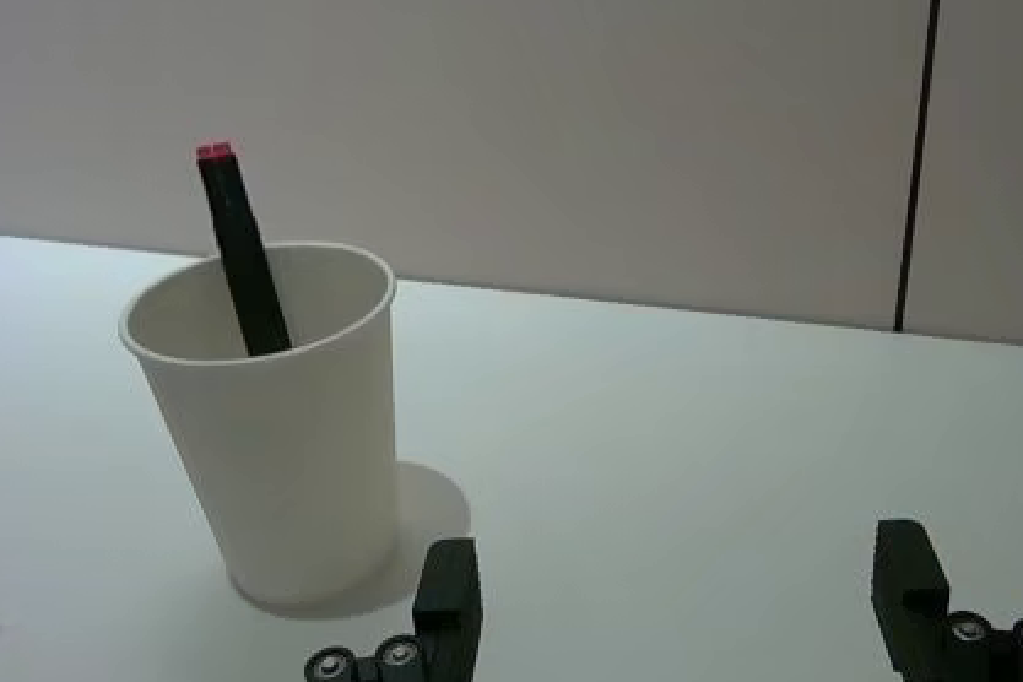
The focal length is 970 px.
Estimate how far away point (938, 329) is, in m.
0.513
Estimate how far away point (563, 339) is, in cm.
52.2
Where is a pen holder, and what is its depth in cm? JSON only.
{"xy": [288, 423], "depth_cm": 30.8}
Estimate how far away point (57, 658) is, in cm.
34.0
